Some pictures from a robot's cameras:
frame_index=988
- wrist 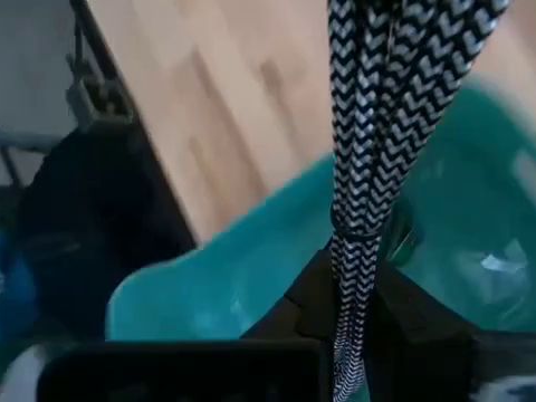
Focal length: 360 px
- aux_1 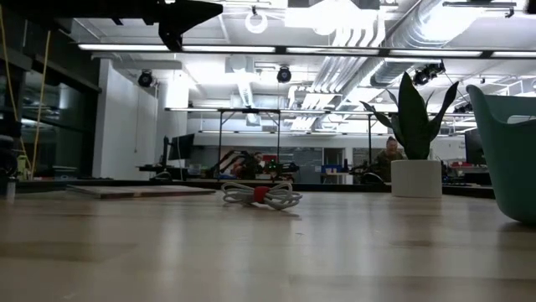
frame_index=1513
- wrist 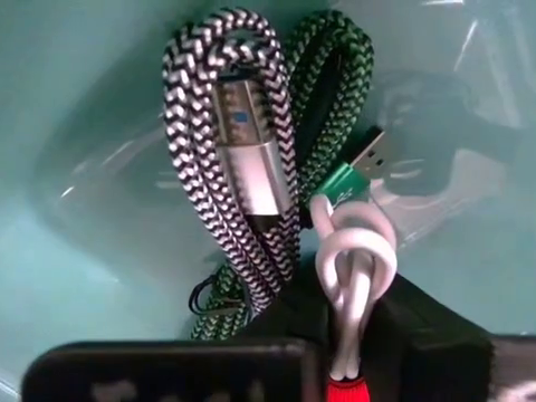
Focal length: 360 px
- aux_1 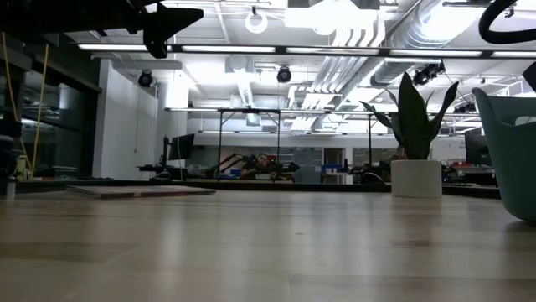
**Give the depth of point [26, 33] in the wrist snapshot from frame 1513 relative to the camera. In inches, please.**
Estimated at 3.8 in.

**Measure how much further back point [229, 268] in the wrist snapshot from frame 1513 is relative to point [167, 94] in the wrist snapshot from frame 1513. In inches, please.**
Point [229, 268] in the wrist snapshot from frame 1513 is 1.4 in farther back.

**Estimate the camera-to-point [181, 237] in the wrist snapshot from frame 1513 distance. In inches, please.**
4.8 in, roughly.

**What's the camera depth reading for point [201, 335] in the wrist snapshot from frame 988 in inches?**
Estimated at 13.6 in.

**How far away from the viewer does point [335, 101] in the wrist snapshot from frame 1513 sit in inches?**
3.6 in, roughly.

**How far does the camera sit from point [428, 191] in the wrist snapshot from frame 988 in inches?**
The camera is 10.1 in from point [428, 191] in the wrist snapshot from frame 988.

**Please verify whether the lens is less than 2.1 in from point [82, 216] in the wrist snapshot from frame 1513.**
No

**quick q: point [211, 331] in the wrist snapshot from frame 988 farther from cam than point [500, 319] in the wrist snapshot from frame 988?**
Yes

